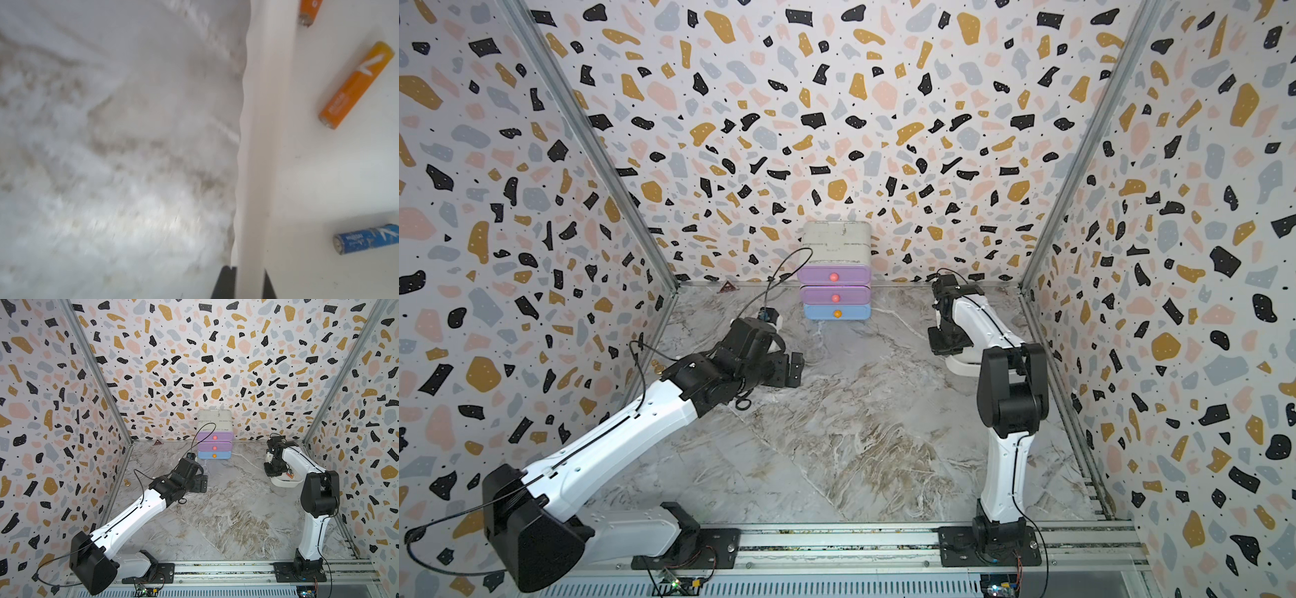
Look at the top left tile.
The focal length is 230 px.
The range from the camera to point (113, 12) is 5.3 in.
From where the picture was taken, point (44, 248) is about 7.2 in away.
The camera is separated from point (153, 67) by 5.5 in.
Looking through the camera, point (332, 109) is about 4.4 in away.
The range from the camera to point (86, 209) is 6.8 in.
